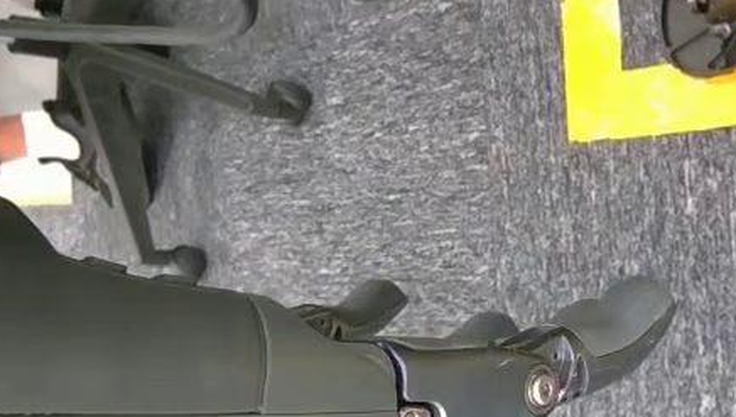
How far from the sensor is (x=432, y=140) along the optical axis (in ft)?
3.324

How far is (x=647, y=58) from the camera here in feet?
2.622

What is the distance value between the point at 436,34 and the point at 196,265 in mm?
647

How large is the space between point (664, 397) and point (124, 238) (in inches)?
43.55

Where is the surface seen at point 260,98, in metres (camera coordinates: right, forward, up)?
(-0.159, 1.168, 0.168)

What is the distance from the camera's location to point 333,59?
1147 millimetres

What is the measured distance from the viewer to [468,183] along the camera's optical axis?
38.18 inches

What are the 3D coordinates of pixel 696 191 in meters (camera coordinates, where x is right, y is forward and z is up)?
(0.360, 0.757, 0.019)

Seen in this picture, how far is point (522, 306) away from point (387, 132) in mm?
330

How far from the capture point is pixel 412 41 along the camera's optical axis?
103.7 cm

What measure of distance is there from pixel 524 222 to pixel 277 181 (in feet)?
1.574

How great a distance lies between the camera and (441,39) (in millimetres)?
1002

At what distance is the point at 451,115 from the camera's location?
989 mm

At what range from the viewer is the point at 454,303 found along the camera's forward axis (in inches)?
38.70

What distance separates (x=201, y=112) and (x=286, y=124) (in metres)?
0.230

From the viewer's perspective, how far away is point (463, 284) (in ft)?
3.196

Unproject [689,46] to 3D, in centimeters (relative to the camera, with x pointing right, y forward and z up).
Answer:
(34.6, 75.1, 17.5)

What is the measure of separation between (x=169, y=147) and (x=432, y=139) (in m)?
0.633
